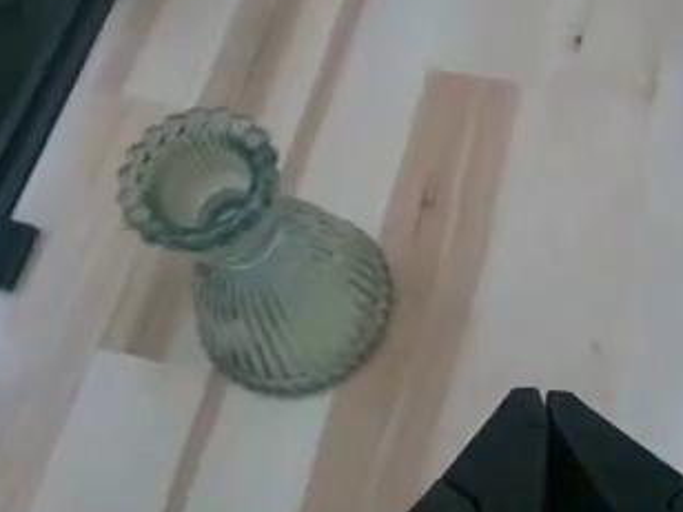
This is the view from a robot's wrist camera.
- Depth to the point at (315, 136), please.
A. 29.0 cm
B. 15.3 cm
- A. 29.0 cm
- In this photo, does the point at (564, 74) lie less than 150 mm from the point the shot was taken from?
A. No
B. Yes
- A. No
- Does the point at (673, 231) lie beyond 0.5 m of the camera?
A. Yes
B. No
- B. No
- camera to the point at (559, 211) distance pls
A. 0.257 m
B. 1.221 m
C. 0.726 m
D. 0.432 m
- A. 0.257 m
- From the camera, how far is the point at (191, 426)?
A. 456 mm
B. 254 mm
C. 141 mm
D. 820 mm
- B. 254 mm
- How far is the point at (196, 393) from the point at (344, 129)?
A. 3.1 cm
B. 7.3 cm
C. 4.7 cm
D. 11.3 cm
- D. 11.3 cm
